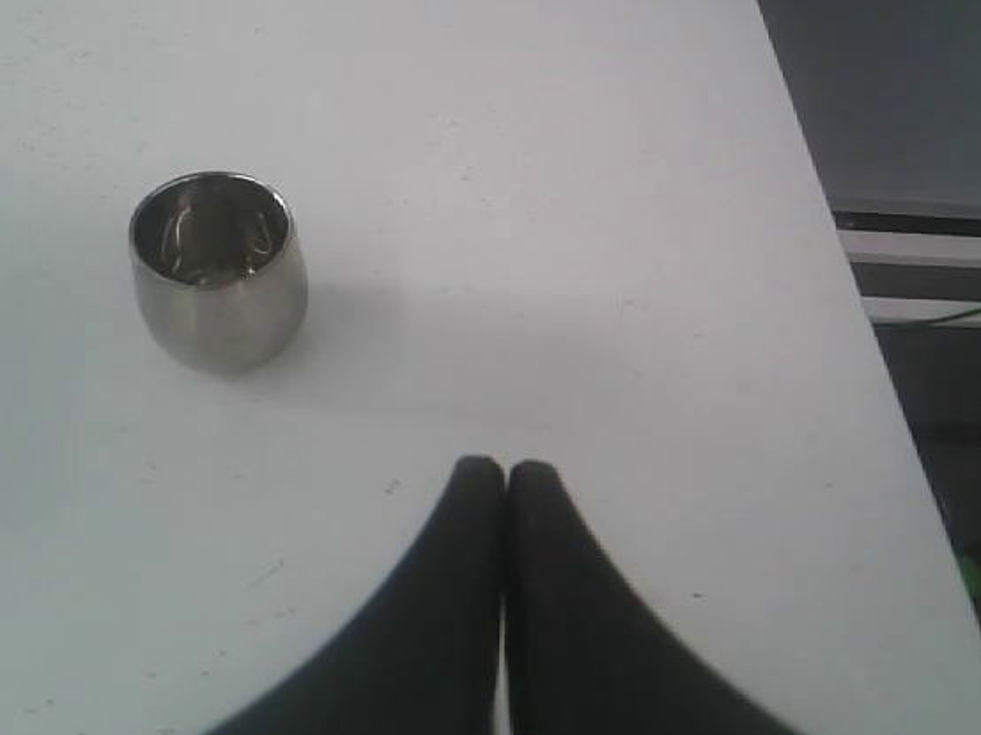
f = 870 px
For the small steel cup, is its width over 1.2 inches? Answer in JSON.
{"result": true}

